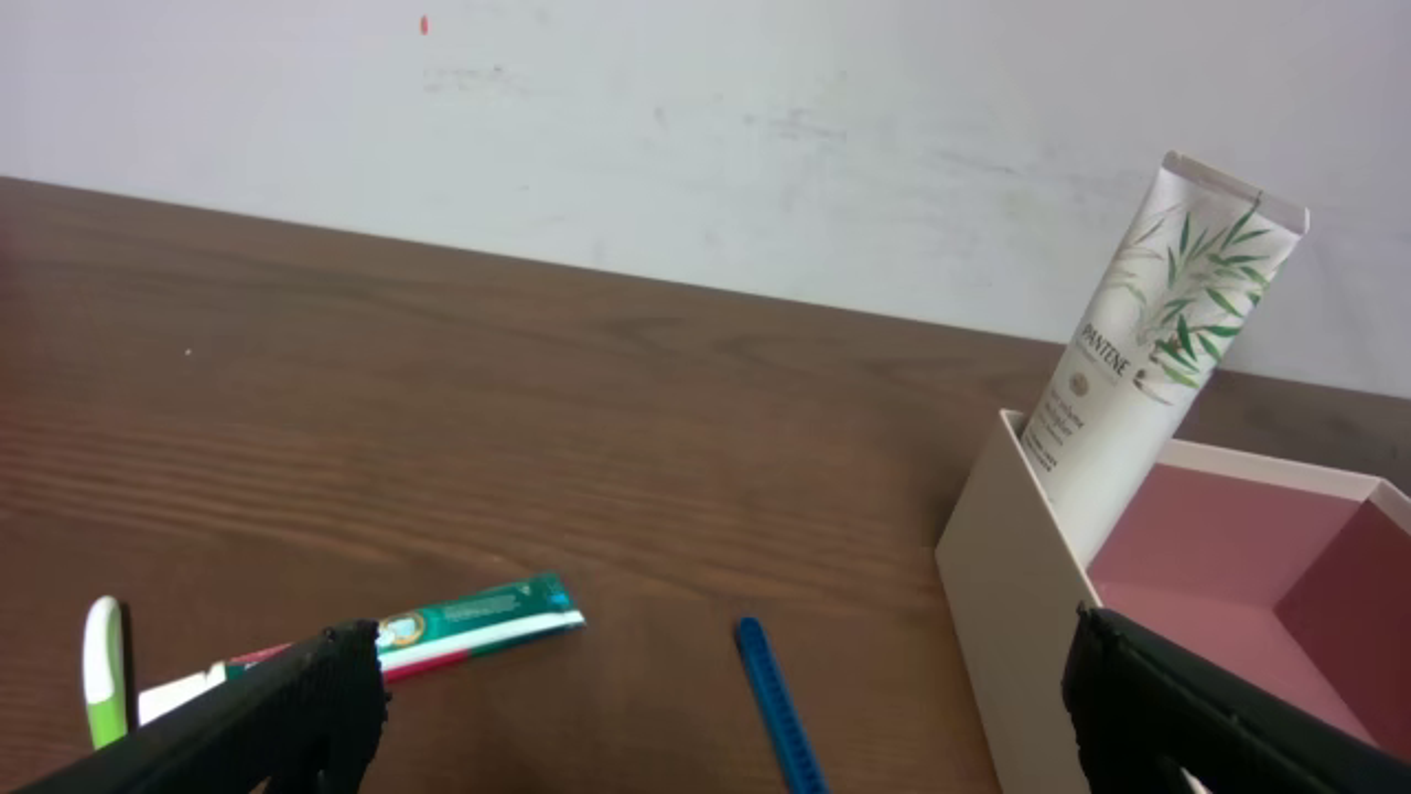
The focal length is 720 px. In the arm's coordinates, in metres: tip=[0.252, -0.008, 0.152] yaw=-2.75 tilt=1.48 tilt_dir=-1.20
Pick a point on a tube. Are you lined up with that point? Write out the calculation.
Tube: at (1213, 239)
Spot straight below the gripper: below the image
Offset right in the image ≈ 0.163 m
Offset up in the image ≈ 0.163 m
Image right, in the arm's axes = (cos(yaw), sin(yaw)) = (cos(-2.75), sin(-2.75)) = (-0.924, -0.382)
Image up, in the arm's axes = (-sin(yaw), cos(yaw)) = (0.382, -0.924)
Move = offset right × image right + offset up × image up = 0.163 × (-0.924, -0.382) + 0.163 × (0.382, -0.924) = (-0.088, -0.213) m
New position = tip + move = (0.252, -0.008) + (-0.088, -0.213) = (0.164, -0.221) m
Distance to move = √((-0.088)² + (-0.213)²) = 0.230 m
Lined up (within 0.02 m)? 0.230 ≥ 0.02, so no
